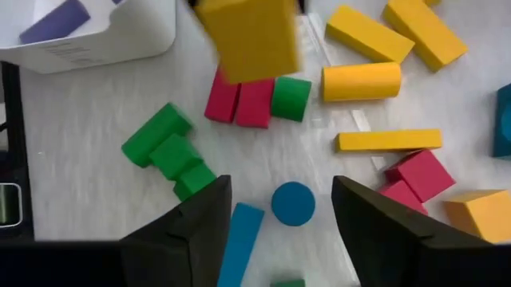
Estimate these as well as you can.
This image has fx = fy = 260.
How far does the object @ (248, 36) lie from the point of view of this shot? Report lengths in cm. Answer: 8.9 cm
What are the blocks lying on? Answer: A pale grey or white surface
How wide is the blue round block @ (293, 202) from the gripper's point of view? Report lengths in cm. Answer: 2.8 cm
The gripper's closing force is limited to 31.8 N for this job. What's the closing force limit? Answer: 31.8 N
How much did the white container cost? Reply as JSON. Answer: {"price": null, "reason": "The price can't be told from the photo."}
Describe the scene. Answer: Colourful blocks in yellow, red, green and blue are scattered over a pale surface, some of them cylinders and others cubes or bars. Two dark gripper fingers reach in from the bottom edge, on either side of a round blue block. A white container with something purple in it sits at the top left, and a blurry yellow block is close to the camera at the top.
